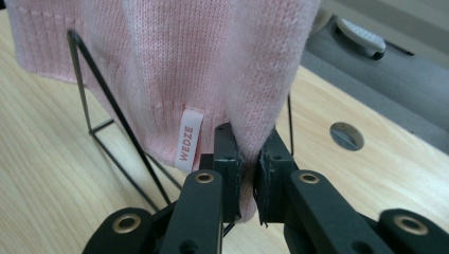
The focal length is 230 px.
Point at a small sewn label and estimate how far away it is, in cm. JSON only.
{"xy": [189, 139], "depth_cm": 13.8}
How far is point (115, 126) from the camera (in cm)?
28.1
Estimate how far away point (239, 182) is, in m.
0.082
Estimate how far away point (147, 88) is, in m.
0.120
